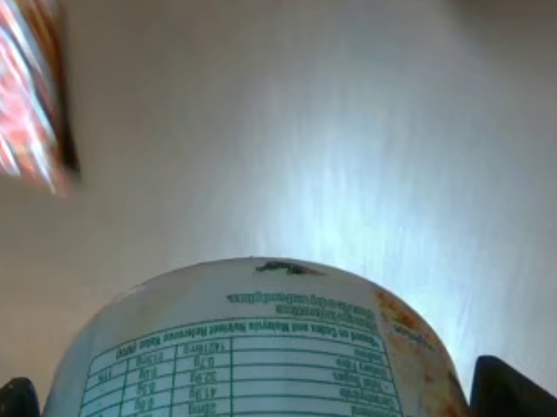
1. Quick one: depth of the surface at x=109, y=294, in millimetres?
About 292 millimetres from the camera.
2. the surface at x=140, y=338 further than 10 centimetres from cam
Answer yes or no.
No
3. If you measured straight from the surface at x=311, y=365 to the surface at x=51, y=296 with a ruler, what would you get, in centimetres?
Straight line: 27.1 centimetres.
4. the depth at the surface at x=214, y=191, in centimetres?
The camera is 24.2 centimetres from the surface at x=214, y=191.
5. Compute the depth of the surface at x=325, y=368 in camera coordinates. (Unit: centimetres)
The depth is 7.0 centimetres.
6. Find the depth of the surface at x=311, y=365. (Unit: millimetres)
It's about 69 millimetres away.
